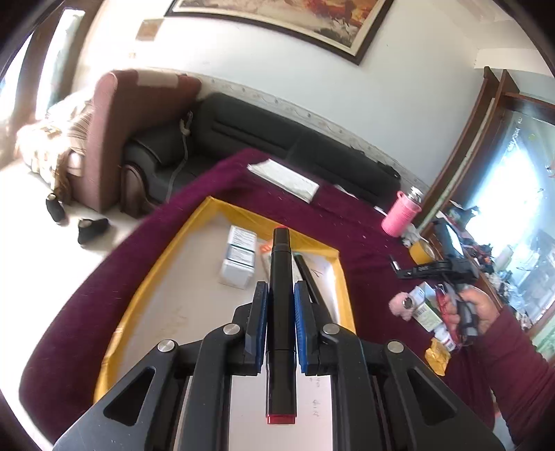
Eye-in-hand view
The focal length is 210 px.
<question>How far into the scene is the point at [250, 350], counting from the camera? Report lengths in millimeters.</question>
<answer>68 mm.</answer>
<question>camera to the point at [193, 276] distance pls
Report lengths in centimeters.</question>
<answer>22.7 cm.</answer>
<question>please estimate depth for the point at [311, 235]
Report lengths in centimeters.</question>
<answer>42.4 cm.</answer>
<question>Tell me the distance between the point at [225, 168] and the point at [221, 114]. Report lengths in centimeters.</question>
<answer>114.2 cm.</answer>
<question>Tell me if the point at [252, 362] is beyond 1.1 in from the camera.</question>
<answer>Yes.</answer>
